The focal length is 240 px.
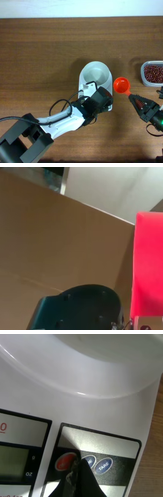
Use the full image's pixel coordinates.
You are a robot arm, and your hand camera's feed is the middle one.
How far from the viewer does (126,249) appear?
108.5 centimetres

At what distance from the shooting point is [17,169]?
1160 millimetres

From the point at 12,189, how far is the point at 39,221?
0.181 m

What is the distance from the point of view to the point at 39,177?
1162mm

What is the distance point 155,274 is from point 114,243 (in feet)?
3.275

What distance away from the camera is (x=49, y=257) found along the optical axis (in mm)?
1041

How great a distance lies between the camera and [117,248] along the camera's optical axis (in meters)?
1.085

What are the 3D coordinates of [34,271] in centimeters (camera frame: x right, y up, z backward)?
(-18.2, -9.1, -102.0)

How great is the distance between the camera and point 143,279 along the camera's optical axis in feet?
0.332

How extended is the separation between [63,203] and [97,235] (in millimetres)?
207

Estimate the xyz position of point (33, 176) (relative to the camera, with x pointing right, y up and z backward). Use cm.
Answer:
(-21.0, 33.0, -116.1)

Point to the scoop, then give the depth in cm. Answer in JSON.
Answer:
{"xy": [160, 266], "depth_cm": 10.0}

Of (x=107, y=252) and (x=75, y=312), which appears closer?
(x=75, y=312)

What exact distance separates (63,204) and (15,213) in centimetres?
20.2

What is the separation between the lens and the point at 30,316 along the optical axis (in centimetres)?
97.1

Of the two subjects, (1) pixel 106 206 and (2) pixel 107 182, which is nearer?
(2) pixel 107 182

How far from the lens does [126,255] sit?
1.039 metres

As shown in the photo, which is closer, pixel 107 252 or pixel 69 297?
pixel 69 297
